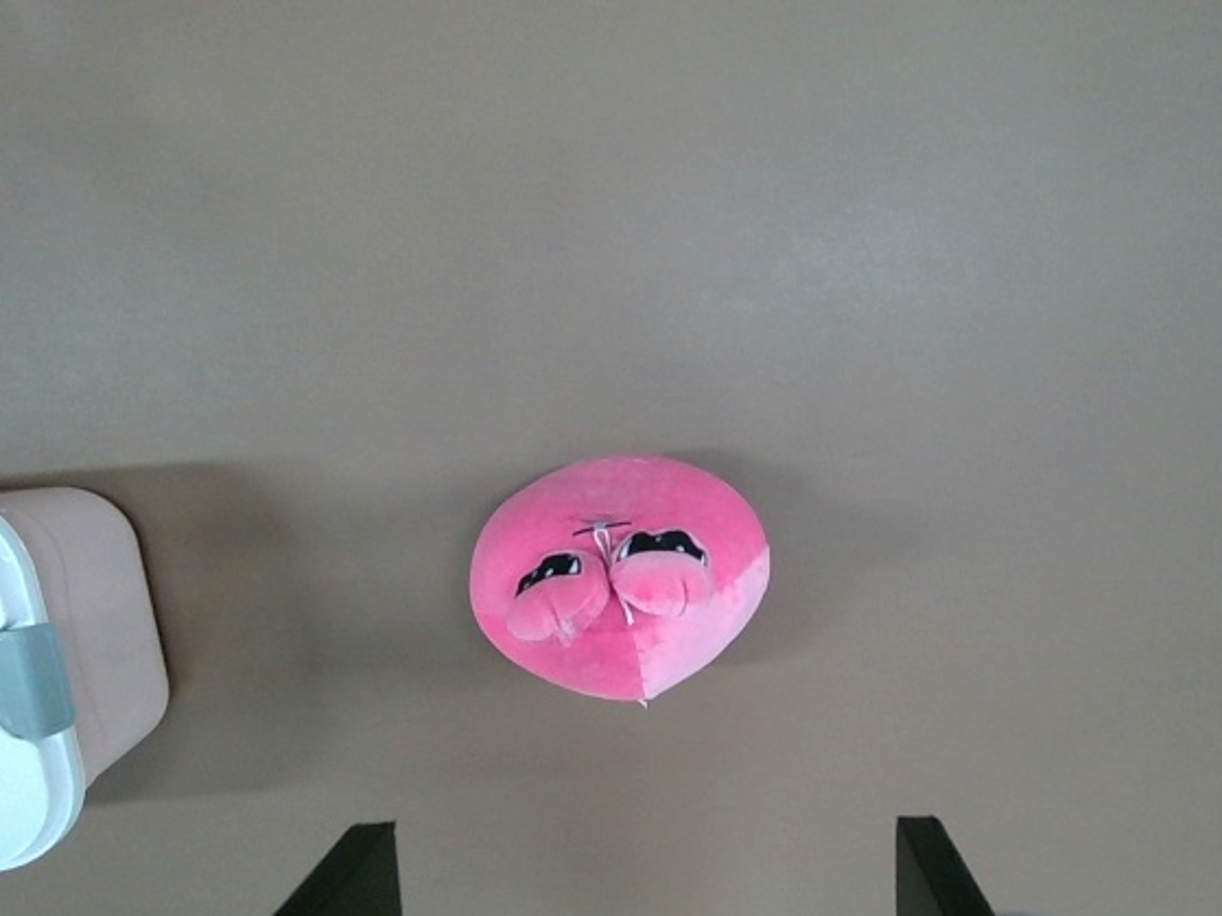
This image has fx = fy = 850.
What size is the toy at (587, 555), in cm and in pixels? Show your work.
Actual size ≈ 16.9 cm
Opposite edges: (496, 510), (736, 630)
Apparent size = √((736 − 496)² + (630 − 510)²) = 268 px
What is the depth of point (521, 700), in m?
0.637
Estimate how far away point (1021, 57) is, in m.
0.545
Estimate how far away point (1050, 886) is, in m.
0.663
